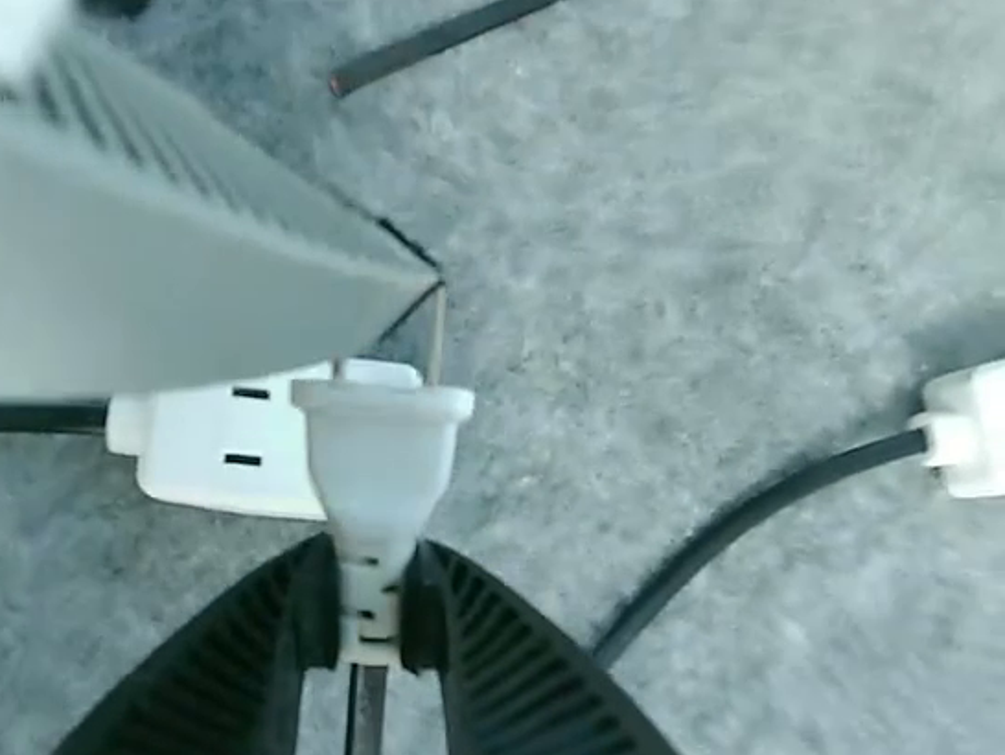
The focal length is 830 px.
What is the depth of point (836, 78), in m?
0.197
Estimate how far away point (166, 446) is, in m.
0.149
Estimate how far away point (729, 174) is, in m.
0.188
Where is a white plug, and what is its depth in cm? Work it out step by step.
Pixel: (961, 422)
Edges: (958, 372), (958, 498)
Apparent size = 498 − 372 = 126 px
Real size ≈ 2.7 cm
Depth = focal length × real size / apparent size = 830 × 2.7 / 126 = 17.8 cm
